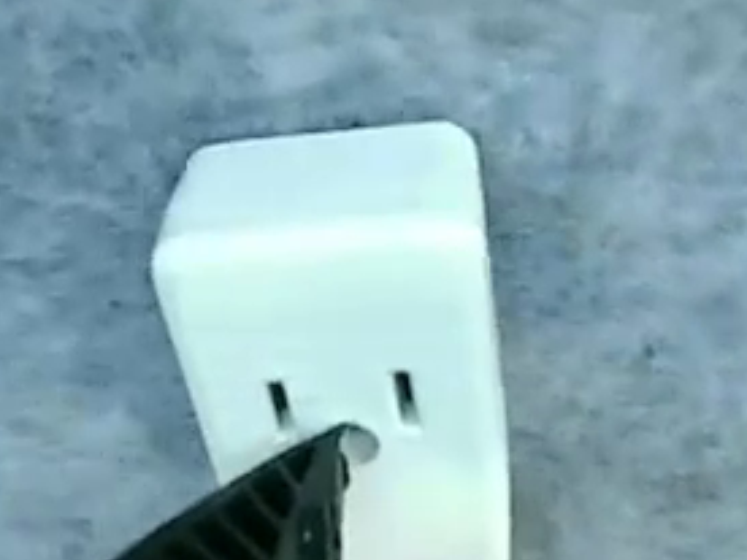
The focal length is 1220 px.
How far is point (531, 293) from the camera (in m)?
0.155
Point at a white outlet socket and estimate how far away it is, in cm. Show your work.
Pixel: (334, 350)
Opposite edges: (190, 396), (499, 362)
Apparent size = sqrt((499 - 190)^2 + (396 - 362)^2) = 311 px
Real size: about 3.4 cm
Distance from the camera = focal length * real size / apparent size = 1220 * 3.4 / 311 = 13.3 cm
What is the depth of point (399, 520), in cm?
14.6
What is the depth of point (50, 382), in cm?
15.8
